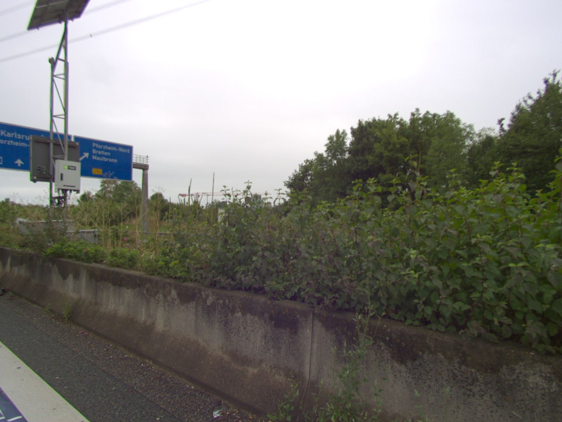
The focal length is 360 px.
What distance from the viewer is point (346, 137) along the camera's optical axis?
37.7 metres

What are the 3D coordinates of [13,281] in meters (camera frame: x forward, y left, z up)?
(6.90, 5.36, -1.37)

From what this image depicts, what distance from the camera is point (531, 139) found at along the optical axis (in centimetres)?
2498

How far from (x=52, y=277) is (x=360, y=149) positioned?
31772mm

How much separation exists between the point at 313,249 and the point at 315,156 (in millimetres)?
35265

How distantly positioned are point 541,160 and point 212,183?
88.5 feet

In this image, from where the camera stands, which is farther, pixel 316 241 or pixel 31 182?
pixel 31 182

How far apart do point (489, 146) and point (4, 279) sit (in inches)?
1193

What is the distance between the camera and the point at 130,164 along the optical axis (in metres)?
42.1

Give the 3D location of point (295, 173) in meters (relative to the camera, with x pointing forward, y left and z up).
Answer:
(44.98, -1.76, 4.59)

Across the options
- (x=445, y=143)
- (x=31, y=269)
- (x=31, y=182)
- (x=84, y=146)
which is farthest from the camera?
(x=84, y=146)

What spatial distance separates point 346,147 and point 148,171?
2486cm

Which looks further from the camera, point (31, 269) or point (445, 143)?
point (445, 143)

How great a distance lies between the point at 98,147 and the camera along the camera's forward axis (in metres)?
39.1

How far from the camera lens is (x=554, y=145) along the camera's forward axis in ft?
74.0

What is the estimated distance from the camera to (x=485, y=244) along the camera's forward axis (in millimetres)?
2214

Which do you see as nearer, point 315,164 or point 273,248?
point 273,248

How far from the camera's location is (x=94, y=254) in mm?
5292

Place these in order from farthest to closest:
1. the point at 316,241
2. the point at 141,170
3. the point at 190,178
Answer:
the point at 141,170
the point at 190,178
the point at 316,241

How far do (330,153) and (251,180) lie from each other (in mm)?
33232

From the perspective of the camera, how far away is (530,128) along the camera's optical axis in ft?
76.4

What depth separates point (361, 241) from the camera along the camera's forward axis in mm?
2454

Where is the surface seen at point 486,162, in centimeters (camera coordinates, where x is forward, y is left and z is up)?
(2534, -1427, 330)
